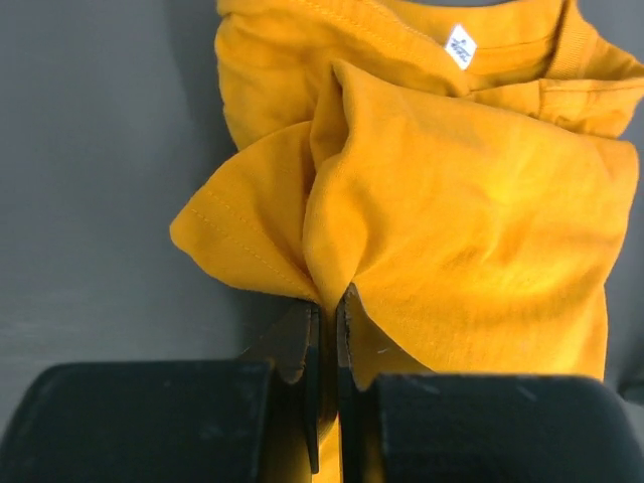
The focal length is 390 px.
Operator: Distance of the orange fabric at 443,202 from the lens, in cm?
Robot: 14.1 cm
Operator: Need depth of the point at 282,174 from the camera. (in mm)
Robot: 122 mm
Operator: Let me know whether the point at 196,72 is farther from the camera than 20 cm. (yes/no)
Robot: No
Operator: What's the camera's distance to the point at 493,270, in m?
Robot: 0.157 m
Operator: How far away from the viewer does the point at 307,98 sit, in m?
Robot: 0.133 m
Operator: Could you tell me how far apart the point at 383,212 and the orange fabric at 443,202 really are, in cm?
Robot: 2.7 cm
